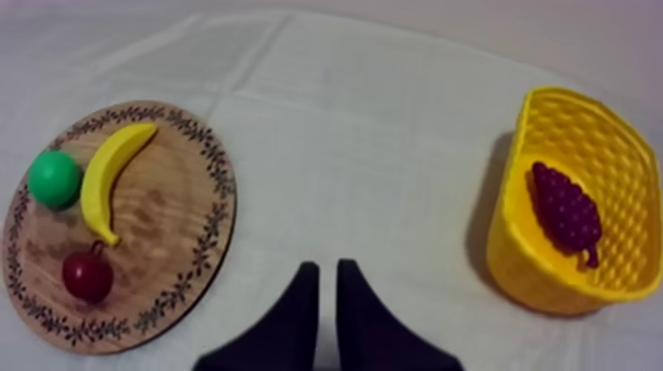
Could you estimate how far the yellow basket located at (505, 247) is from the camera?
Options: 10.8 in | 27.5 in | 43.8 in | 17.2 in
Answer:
10.8 in
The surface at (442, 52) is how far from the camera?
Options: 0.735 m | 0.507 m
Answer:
0.507 m
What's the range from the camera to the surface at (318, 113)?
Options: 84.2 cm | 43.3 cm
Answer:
43.3 cm
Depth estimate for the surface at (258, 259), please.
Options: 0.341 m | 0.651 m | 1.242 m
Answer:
0.341 m
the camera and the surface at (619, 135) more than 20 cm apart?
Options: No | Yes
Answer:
Yes
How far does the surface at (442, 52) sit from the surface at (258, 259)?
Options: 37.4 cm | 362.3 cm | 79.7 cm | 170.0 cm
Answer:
37.4 cm
